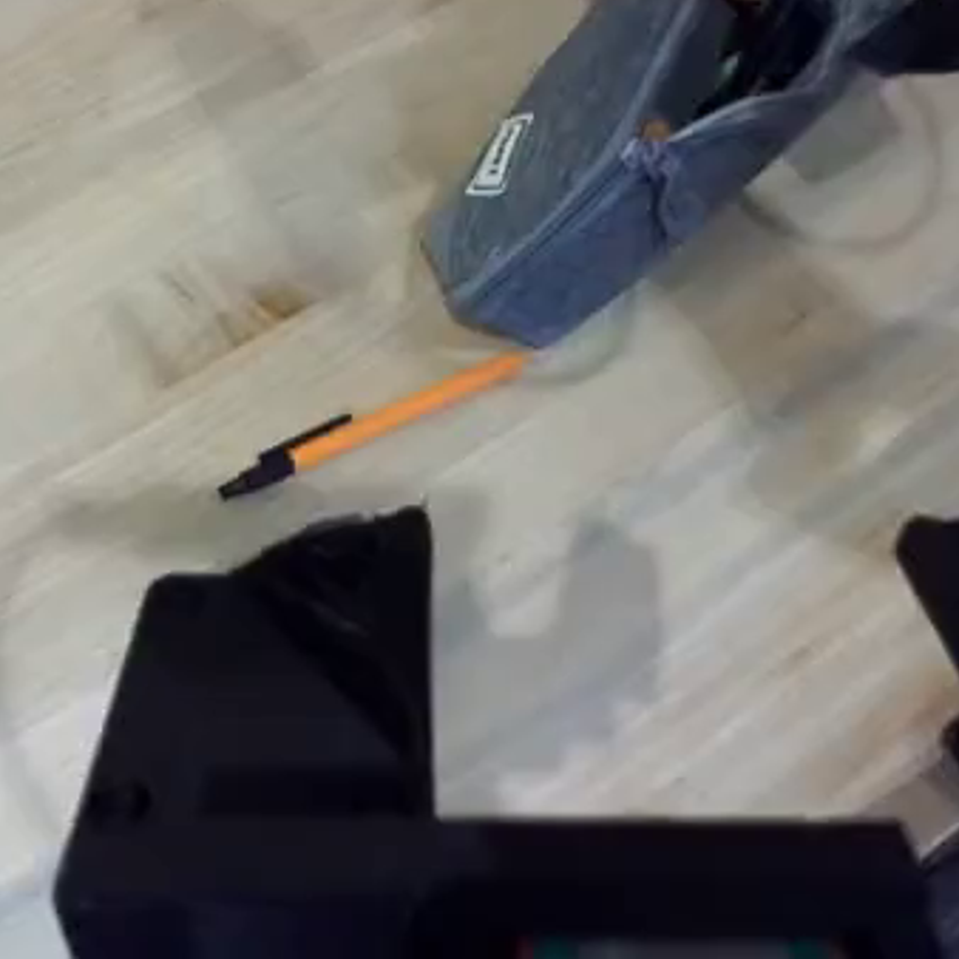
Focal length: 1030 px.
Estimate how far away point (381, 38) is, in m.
0.469
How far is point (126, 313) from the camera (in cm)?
43.8
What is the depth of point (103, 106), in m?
0.445
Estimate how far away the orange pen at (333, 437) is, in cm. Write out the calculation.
Actual size: about 14.6 cm
Opposite edges: (218, 489), (524, 352)
Size in pixels = sqrt((524 - 218)^2 + (489 - 352)^2) = 335 px
Distance = focal length * actual size / size in pixels = 1030 * 14.6 / 335 = 44.9 cm
